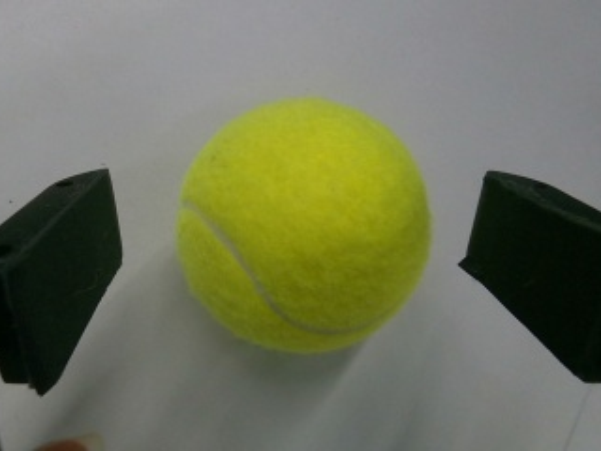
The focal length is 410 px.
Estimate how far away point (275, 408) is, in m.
0.120
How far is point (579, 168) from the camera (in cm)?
18.8
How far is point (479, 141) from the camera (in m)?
0.180
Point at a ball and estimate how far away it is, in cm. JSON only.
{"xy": [303, 226], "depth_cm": 7.9}
